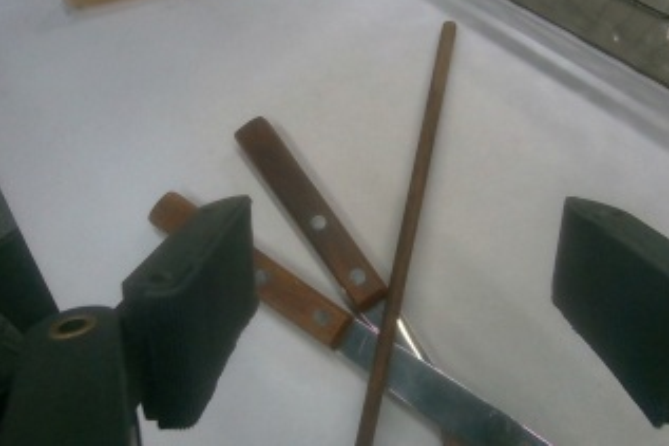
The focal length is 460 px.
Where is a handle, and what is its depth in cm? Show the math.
Position in the image: (258, 140)
Edges: (297, 223), (326, 202)
Apparent span = sqrt((326 - 297)**2 + (223 - 202)**2) = 36 px
Physical span ~ 1.4 cm
Distance from the camera = focal length * physical span / apparent span = 460 * 1.4 / 36 = 17.9 cm
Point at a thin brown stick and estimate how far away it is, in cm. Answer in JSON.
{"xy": [448, 30], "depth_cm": 22.1}
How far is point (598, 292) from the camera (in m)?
0.085
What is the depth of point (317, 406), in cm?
15.7
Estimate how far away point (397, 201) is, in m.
0.188
